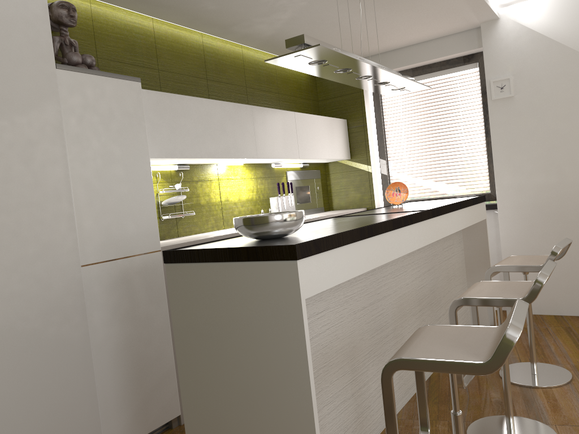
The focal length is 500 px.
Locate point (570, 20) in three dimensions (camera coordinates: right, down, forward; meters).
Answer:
(2.33, -1.64, 4.16)

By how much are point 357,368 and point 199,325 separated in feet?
2.95

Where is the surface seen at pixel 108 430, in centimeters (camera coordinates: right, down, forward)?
(-94, 111, 260)

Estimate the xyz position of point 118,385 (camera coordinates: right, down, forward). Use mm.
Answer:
(-910, 895, 2667)

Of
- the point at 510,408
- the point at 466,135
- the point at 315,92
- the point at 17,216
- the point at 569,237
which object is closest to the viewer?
the point at 17,216

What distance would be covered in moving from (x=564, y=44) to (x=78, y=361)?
14.2 feet

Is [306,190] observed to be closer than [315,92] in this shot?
Yes

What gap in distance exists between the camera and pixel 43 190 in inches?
94.1

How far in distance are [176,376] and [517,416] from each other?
1930mm

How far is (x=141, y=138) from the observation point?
9.54ft

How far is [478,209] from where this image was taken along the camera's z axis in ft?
12.9

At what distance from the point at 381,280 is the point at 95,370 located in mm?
1589

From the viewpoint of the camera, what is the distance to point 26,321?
2.28 metres

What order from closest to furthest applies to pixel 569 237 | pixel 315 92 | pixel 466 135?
pixel 569 237 < pixel 466 135 < pixel 315 92

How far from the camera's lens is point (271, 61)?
2521 millimetres

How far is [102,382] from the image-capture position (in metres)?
2.59

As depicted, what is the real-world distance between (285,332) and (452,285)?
251 cm

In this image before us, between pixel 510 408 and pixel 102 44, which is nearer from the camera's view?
pixel 510 408

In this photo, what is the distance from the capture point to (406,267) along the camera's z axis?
3.13 meters

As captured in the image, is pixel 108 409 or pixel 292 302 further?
pixel 108 409

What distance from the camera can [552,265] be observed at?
7.70 ft

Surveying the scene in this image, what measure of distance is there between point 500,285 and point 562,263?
88.8 inches

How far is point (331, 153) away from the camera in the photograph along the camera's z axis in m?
5.12
